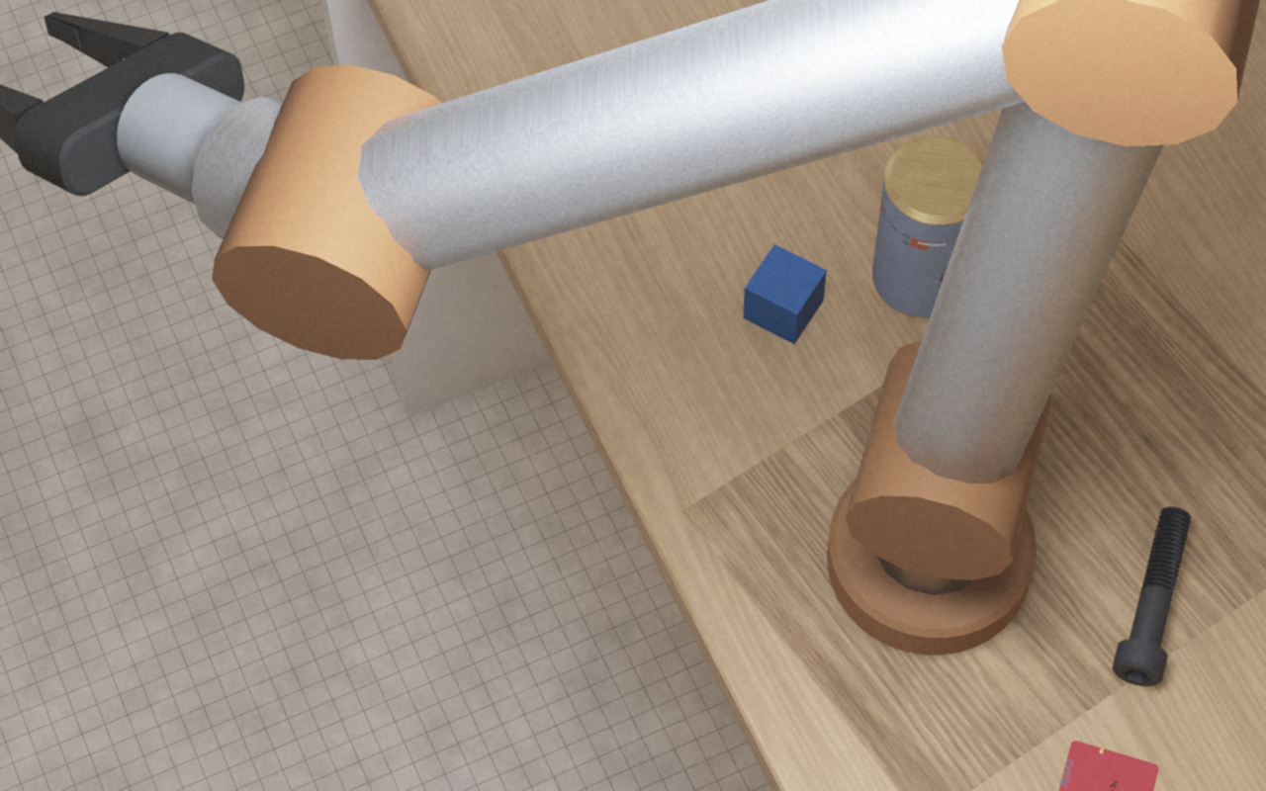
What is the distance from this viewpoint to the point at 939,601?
5.093ft

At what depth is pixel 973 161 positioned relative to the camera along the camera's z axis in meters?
1.60

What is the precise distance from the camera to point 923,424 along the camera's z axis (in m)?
1.39

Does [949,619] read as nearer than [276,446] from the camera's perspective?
Yes

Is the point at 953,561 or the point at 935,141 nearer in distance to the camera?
the point at 953,561

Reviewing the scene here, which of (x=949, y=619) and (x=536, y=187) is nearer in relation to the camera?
(x=536, y=187)

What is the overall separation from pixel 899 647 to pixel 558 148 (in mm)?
539

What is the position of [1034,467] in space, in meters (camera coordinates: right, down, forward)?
(0.230, 0.041, 1.470)

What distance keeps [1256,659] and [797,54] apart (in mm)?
648

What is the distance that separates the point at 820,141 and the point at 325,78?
0.25 meters

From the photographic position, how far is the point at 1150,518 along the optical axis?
1616 mm

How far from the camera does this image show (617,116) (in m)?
1.13

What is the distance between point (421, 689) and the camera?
2.44 meters

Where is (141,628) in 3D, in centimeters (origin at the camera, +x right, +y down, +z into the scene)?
(-47.4, 22.5, 247.0)

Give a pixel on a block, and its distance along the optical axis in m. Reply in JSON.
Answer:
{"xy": [784, 294], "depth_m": 1.653}

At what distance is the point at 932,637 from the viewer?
1.54 meters

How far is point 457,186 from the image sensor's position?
3.815 feet

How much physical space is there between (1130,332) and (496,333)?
94.9 cm
